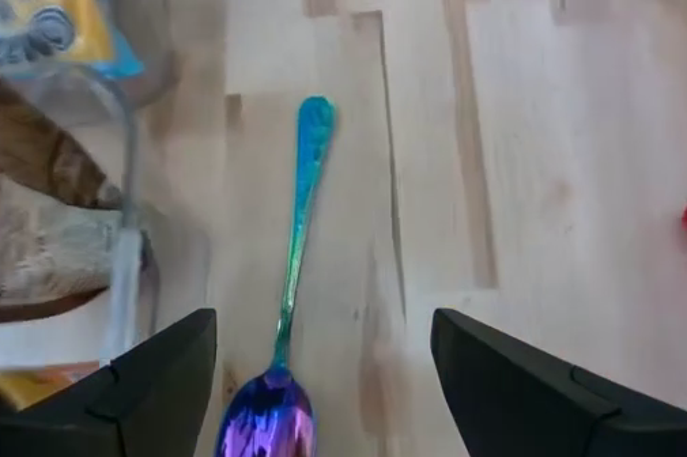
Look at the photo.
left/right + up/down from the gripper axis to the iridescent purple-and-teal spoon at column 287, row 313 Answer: Left: 11 mm, down: 46 mm
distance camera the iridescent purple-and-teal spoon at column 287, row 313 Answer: 212 mm
